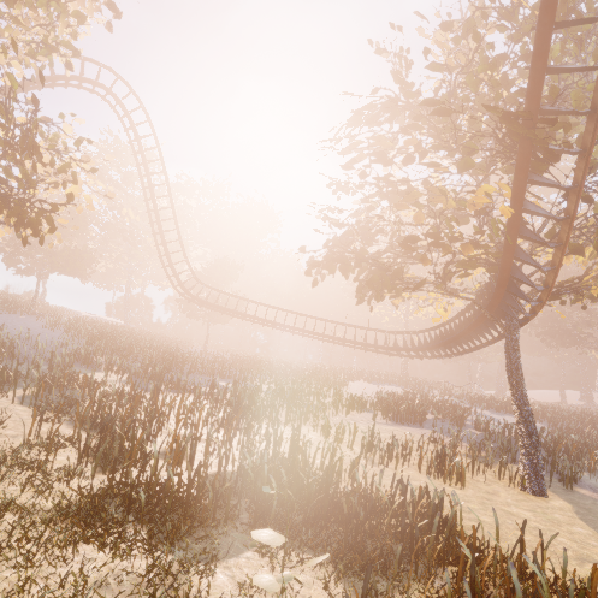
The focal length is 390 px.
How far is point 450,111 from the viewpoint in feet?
34.0

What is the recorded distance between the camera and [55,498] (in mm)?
7808

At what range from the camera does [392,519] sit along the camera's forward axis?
9875 millimetres

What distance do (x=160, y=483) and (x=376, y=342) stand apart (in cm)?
2529

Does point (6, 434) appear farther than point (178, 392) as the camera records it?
No

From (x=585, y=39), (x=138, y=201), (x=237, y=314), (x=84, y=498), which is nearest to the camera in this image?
(x=84, y=498)

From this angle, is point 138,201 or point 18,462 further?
point 138,201

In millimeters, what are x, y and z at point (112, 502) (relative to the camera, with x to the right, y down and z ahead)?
(-3916, 4260, 7871)

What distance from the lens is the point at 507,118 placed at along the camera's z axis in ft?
32.4

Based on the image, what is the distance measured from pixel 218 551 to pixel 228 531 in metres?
1.00

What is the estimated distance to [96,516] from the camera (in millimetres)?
7239

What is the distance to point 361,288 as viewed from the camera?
16578 mm

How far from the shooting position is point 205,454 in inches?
434

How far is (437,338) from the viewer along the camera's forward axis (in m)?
26.3

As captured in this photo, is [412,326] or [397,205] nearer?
[397,205]

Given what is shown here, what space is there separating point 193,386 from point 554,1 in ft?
69.9

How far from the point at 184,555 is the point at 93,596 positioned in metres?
1.72

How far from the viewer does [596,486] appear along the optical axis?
16.5 m

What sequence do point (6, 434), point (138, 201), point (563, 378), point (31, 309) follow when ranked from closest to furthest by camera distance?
point (6, 434), point (31, 309), point (138, 201), point (563, 378)

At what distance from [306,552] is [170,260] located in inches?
1044

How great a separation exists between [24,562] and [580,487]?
61.5 feet

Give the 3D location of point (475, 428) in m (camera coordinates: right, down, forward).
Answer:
(10.94, 8.08, 24.20)

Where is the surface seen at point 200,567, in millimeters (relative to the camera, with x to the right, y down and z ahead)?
(-1784, 4825, 6795)
